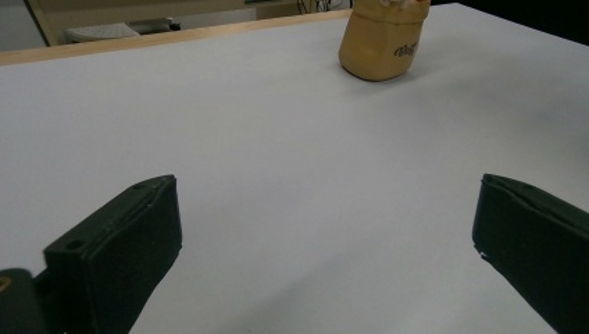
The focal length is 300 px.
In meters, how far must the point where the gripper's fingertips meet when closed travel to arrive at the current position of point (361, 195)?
0.094

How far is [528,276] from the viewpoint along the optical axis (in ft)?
0.234

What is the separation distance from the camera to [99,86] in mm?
275

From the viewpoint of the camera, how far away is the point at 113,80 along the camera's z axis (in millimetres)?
287

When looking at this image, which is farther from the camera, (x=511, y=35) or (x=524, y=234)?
(x=511, y=35)

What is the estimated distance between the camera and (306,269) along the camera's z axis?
15.8cm

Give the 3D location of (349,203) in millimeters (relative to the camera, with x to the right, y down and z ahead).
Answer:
(35, 23, 194)

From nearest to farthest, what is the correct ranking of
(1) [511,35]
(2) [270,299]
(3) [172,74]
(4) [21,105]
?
(2) [270,299] < (4) [21,105] < (3) [172,74] < (1) [511,35]

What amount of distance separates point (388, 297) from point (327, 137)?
131 mm

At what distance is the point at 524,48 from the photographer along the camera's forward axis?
436mm

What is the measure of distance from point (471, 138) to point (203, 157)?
0.222 meters

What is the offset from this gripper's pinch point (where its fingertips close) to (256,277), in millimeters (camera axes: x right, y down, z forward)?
(-29, 48, 39)

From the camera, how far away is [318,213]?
0.610 feet

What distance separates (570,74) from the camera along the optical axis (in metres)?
0.377

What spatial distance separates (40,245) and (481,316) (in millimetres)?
226

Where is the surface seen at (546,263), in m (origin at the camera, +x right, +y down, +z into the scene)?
(0.056, 0.022, 0.067)

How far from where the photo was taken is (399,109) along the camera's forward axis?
0.284 m

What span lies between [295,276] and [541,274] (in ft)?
0.353

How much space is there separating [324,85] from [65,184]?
232 mm

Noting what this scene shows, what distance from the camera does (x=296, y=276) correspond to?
0.507ft

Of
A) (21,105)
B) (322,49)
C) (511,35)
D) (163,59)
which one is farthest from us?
(511,35)

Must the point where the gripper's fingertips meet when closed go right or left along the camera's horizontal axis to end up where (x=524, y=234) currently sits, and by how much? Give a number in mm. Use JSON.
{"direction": "right", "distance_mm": 45}

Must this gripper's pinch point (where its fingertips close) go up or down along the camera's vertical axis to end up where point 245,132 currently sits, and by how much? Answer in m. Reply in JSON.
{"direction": "up", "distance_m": 0.035}

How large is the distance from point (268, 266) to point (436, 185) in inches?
5.18

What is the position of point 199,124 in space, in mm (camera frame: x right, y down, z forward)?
(-77, -35, 244)

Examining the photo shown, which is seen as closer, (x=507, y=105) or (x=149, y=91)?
(x=149, y=91)

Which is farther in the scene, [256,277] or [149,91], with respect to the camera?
[149,91]
